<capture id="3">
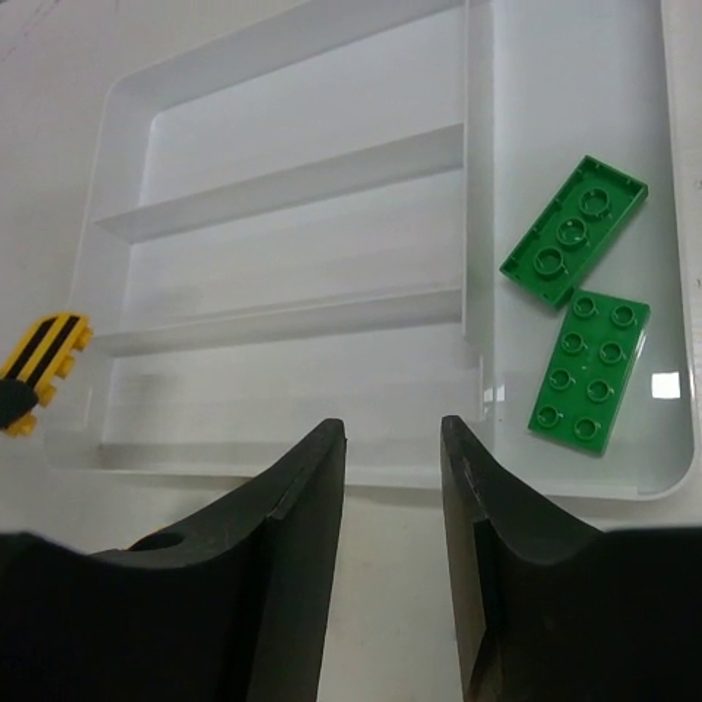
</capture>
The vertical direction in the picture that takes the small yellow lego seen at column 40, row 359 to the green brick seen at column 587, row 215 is up.
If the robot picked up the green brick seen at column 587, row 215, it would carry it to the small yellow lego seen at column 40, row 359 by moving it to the left in the frame.
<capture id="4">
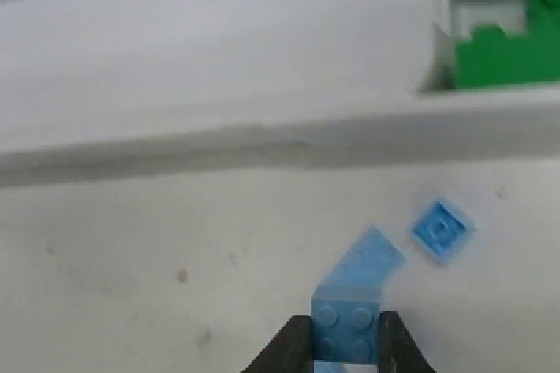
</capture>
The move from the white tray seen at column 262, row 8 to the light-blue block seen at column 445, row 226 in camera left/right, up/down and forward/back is 64 mm right, 81 mm down and 25 mm back.
